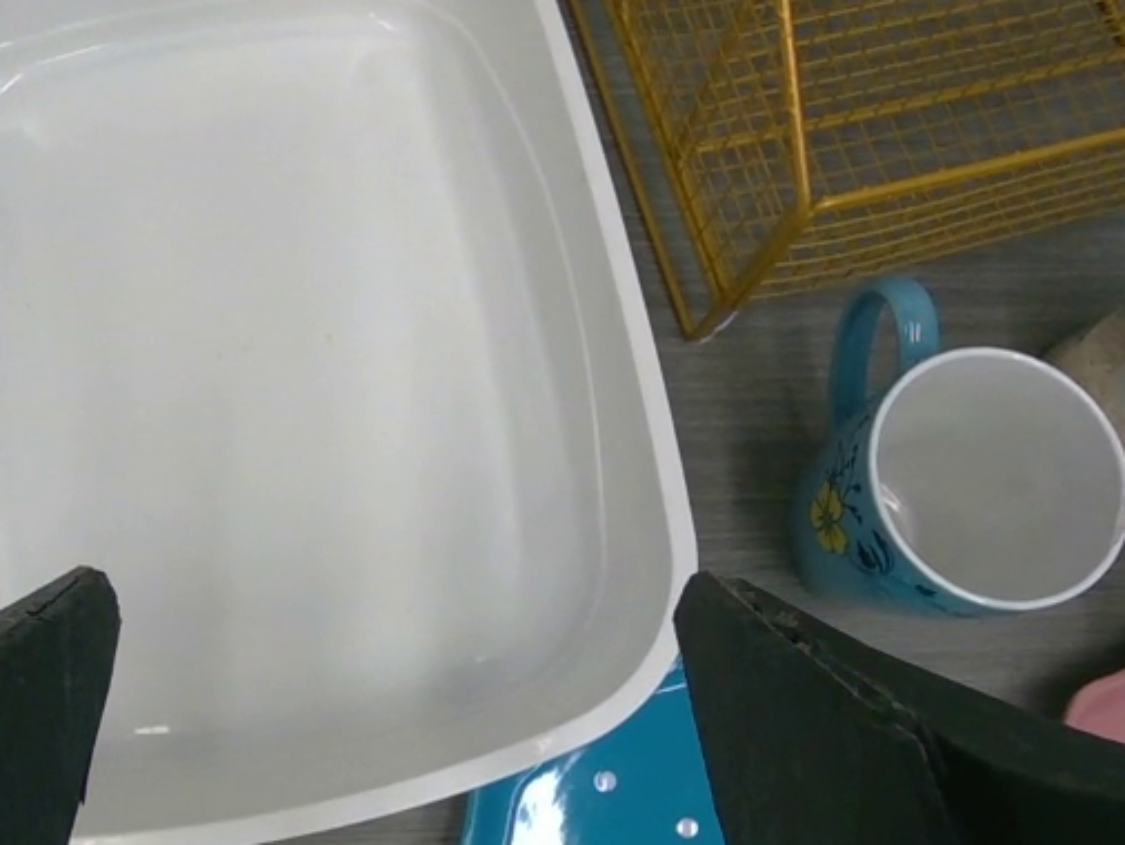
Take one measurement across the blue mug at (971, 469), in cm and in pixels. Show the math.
Actual size: about 8.6 cm
Edge pixels: (933, 613), (1004, 349)
Size in the image = sqrt((1004 - 933)^2 + (613 - 349)^2) = 273 px
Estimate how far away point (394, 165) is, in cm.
41.9
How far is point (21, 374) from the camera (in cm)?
39.1
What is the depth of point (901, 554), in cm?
28.2
